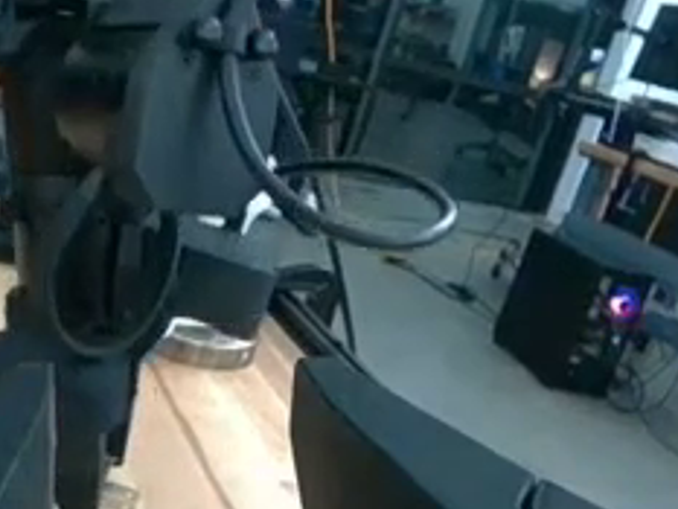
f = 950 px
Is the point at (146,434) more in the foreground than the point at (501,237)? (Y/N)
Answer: Y
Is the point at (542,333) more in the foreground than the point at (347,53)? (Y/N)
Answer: Y
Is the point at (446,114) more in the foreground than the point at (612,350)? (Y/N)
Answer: N
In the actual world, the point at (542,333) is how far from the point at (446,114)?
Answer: Approximately 175 cm
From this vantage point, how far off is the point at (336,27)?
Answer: Approximately 464 cm
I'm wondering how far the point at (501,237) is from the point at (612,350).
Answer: Approximately 156 cm
